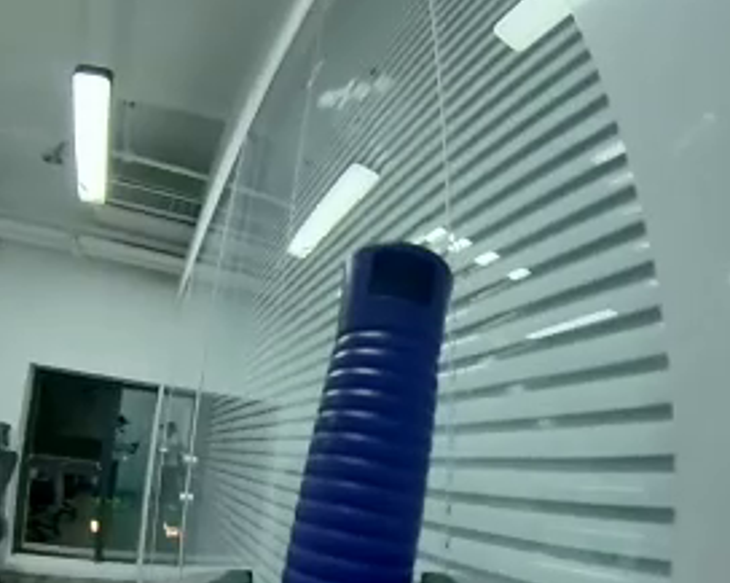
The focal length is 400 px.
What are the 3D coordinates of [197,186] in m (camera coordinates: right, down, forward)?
(-1.472, -0.977, 3.466)

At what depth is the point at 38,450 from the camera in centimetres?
281.6

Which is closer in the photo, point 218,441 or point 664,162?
point 664,162

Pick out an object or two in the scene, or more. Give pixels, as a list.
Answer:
- ribbed blue grip (358, 495)

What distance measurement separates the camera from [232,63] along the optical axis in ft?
8.692

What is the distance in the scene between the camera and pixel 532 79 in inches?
11.86

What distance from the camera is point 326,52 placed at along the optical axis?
36.89 inches

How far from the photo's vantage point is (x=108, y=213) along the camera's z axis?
322.2cm

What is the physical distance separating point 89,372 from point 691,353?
4052mm

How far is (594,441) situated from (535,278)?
10.8 centimetres

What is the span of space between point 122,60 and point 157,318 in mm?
2264

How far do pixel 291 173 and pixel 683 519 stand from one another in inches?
35.44

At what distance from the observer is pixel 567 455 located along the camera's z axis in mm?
195

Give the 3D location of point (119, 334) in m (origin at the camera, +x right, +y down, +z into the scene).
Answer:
(-2.302, 0.333, 3.389)

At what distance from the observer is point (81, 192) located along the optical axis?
246.0cm

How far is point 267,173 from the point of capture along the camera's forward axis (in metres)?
1.151

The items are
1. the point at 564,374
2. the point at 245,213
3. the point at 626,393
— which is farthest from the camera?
the point at 245,213

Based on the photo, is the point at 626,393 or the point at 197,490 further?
the point at 197,490
